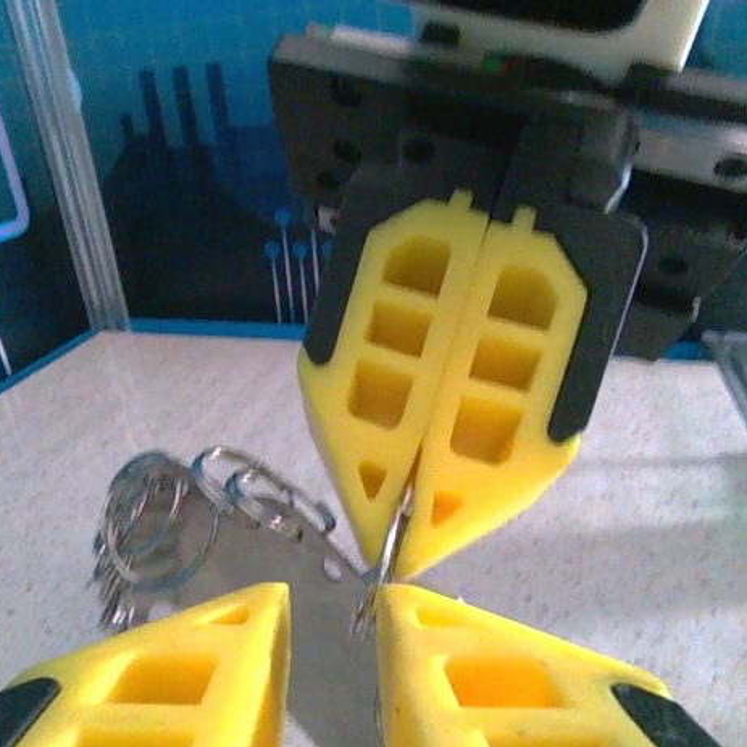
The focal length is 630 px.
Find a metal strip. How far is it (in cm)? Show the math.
Pixel: (36, 36)
Edge pixels: (50, 168), (91, 158)
Span in the image = sqrt((91 - 50)^2 + (168 - 158)^2) = 42 px
Actual span ≈ 5.0 cm
Distance = focal length * actual span / span in the image = 630 * 5.0 / 42 = 75.0 cm
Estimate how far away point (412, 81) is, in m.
0.12
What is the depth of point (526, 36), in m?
0.12
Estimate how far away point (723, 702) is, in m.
0.29
